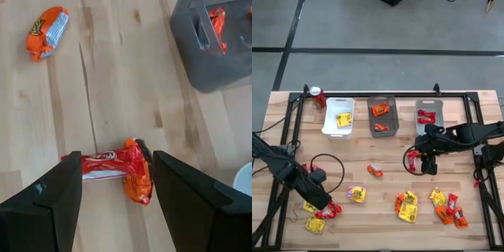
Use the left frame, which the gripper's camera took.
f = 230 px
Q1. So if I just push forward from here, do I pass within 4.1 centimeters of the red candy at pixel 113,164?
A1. No

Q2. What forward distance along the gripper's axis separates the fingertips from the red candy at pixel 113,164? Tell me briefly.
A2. 11.6 centimeters along the approach axis.

